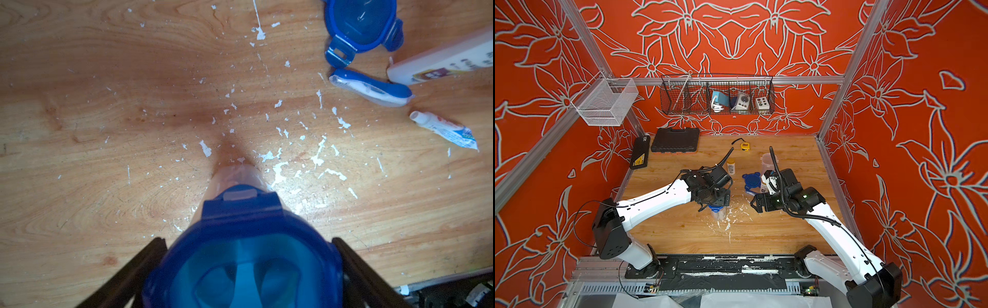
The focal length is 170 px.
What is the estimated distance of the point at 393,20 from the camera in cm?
20.7

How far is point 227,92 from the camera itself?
204mm

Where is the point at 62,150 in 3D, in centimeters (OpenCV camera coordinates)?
(-20.8, 0.2, 19.3)

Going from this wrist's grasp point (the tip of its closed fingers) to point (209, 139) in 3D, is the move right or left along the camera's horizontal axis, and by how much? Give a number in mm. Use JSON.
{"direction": "left", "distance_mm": 47}

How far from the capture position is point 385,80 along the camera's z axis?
22.1cm

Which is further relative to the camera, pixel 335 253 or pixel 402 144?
pixel 402 144

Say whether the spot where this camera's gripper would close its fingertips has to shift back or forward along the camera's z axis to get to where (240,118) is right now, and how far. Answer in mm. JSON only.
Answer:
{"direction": "forward", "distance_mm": 113}

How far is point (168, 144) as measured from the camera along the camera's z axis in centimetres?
20.3

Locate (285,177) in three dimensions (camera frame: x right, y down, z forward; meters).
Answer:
(0.046, 0.034, 0.222)

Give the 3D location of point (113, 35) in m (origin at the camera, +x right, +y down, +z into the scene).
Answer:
(-0.146, -0.113, 0.185)

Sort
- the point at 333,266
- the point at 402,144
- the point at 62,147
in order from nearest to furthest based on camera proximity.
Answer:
the point at 333,266 → the point at 62,147 → the point at 402,144

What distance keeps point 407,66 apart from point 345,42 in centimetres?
7.2

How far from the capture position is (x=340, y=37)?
0.202 metres

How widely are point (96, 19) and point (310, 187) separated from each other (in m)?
0.302

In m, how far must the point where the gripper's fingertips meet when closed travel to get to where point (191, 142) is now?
0.143

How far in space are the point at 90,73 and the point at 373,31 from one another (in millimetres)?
326

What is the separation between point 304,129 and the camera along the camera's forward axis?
0.715ft

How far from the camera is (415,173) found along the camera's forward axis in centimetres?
24.0

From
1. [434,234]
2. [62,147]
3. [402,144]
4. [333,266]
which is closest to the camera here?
[333,266]

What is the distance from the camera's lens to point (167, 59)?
193mm

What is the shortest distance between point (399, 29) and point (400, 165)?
0.161 meters

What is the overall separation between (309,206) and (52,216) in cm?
30.8

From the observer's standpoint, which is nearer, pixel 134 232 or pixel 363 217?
pixel 134 232

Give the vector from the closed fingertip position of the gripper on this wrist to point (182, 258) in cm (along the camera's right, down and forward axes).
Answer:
(-2.3, -1.5, -3.6)

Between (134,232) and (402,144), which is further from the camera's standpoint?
(402,144)

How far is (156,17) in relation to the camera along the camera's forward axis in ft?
0.615

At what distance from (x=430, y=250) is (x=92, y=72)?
1.630 ft
